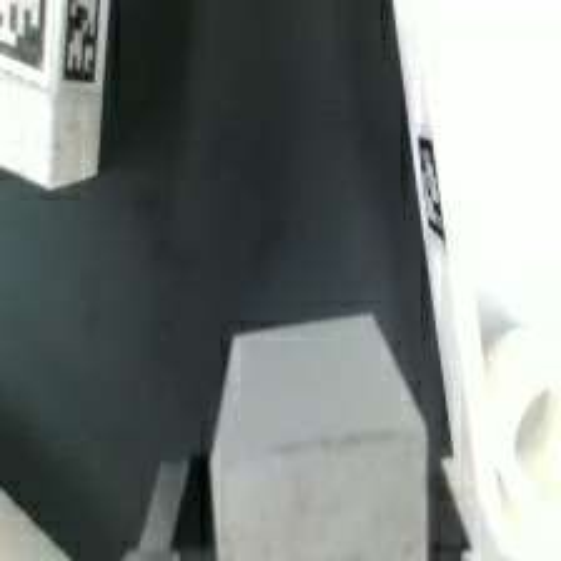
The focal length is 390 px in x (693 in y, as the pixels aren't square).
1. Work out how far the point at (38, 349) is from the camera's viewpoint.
17.8 cm.
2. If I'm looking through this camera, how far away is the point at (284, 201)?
16.1 cm.
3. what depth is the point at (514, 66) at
14.7 cm.
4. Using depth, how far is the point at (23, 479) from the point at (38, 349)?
3.9 cm.
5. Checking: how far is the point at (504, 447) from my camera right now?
13.5 cm.
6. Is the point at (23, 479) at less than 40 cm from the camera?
Yes.
